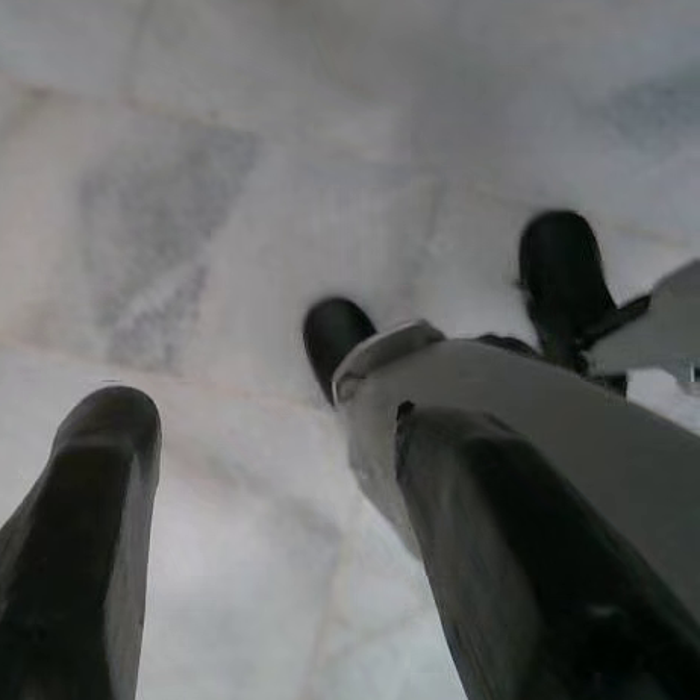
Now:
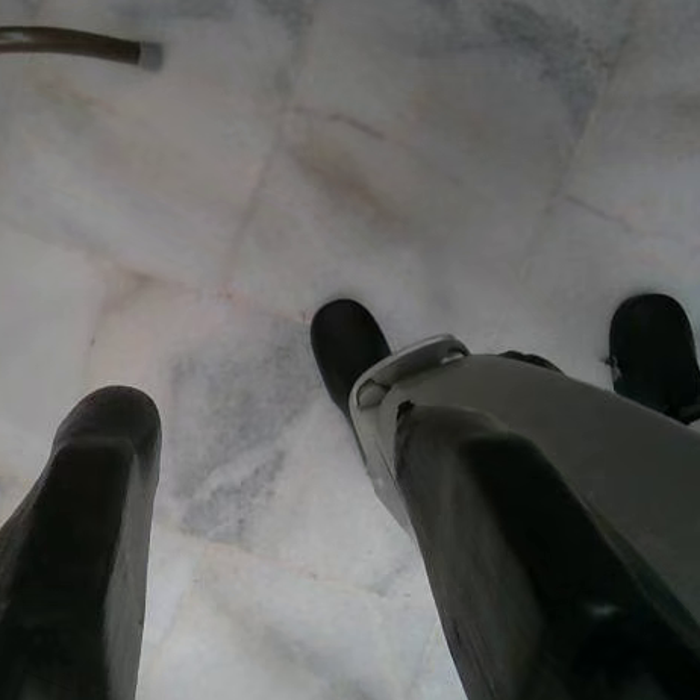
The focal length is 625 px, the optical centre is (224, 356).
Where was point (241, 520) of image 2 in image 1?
[168, 346]
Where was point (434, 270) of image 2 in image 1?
[347, 54]
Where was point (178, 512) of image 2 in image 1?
[102, 343]
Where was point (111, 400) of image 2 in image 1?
on the gripper
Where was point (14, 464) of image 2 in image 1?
out of view
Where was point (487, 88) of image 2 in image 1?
out of view
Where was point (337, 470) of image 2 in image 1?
[262, 282]
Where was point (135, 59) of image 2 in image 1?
out of view
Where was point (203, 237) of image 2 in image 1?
[99, 40]
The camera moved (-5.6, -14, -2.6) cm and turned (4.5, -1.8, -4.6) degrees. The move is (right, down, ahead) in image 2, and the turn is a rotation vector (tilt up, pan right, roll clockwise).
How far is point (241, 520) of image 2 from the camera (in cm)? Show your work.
In image 1: (168, 346)
Lens distortion: small
Without the rotation = (168, 346) rotated by (-4.5, 1.8, 4.6) degrees = (187, 391)
Disparity in y = 391 − 520 = -129 px
Pixels from centre = 391 − 356 = 35 px
Depth = (focal length × move down − pixels from centre × move ahead) ÷ disparity = (625 × (-14) − 35 × (-2.6)) ÷ (-129) = (-8750 − (-91)) ÷ (-129) = -8659 ÷ (-129) = 67.1 cm
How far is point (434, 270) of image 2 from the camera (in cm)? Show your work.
In image 1: (347, 54)
Lens distortion: small
Without the rotation = (347, 54) rotated by (-4.5, 1.8, 4.6) degrees = (384, 122)
Disparity in y = 122 − 270 = -148 px
Pixels from centre = 122 − 356 = -234 px
Depth = (focal length × move down − pixels from centre × move ahead) ÷ disparity = (625 × (-14) − (-234) × (-2.6)) ÷ (-148) = (-8750 − 608.4) ÷ (-148) = -9358.4 ÷ (-148) = 63.2 cm
